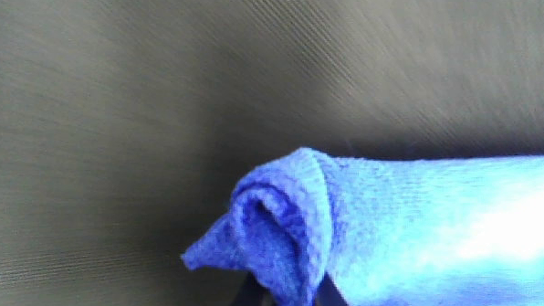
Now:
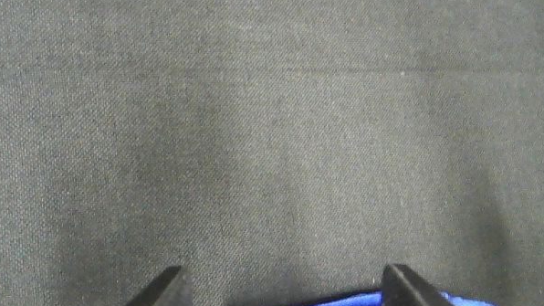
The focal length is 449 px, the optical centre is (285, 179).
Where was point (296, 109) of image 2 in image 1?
out of view
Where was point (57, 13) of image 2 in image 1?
out of view
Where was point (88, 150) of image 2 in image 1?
out of view
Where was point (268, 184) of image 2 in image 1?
out of view
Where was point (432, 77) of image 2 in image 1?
out of view
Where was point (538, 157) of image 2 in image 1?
out of view
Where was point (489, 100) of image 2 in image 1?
out of view
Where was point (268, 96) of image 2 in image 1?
out of view
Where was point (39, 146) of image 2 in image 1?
out of view
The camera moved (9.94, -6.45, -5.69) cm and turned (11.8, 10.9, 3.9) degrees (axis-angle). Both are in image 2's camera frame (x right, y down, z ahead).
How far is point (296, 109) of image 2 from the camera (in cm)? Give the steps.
Match in image 1: out of view, so can't triangulate
Estimated depth: about 30.1 cm
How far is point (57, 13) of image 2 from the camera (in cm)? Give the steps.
Match in image 1: out of view, so can't triangulate
Estimated depth: about 25.9 cm
